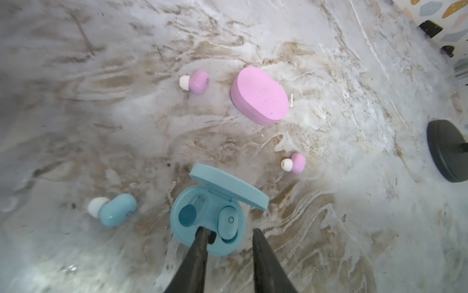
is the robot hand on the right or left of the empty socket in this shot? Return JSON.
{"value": "right"}
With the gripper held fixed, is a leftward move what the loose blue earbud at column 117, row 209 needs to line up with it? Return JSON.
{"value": false}
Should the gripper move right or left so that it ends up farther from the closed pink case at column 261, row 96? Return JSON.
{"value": "left"}
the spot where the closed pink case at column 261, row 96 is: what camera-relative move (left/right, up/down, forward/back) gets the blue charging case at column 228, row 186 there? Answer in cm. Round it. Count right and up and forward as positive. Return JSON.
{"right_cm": 3, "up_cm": 6, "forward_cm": 6}
